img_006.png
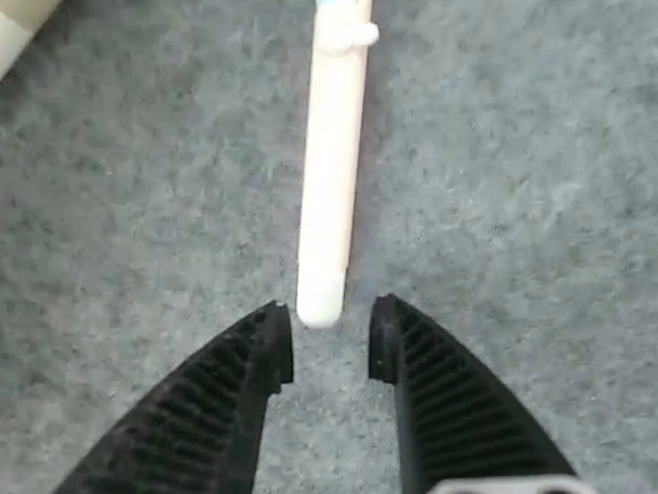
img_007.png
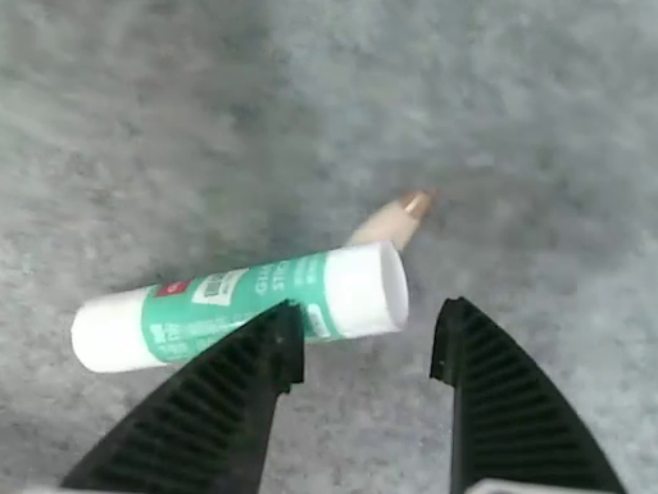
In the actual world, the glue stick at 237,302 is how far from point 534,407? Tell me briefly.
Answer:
About 6.7 cm, straight-line.
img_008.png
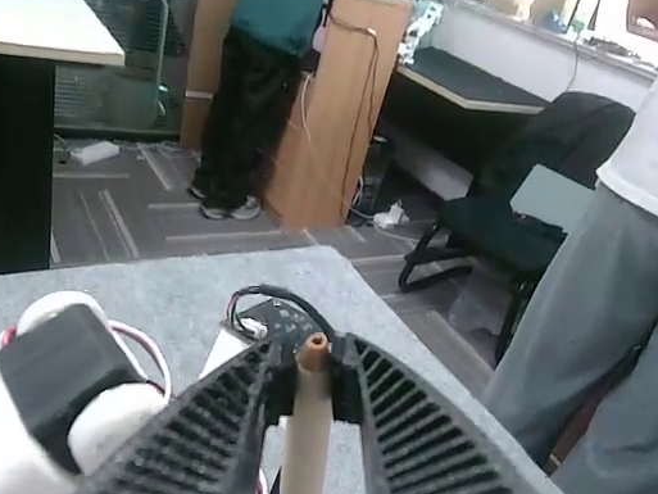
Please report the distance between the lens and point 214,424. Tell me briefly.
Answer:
Maybe 9.6 cm.
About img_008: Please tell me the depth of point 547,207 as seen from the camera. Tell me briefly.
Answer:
Roughly 162.0 cm.
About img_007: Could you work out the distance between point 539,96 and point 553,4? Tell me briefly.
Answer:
Somewhere around 1.7 cm.
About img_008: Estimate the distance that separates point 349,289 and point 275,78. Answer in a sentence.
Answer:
They're about 125.6 cm apart.
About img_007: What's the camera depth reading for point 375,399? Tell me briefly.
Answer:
Maybe 17.0 cm.
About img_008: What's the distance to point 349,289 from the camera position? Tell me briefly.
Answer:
Around 74.9 cm.
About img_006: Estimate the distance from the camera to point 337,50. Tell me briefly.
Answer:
Maybe 12.5 cm.
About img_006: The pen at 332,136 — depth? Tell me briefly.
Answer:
13.2 cm.
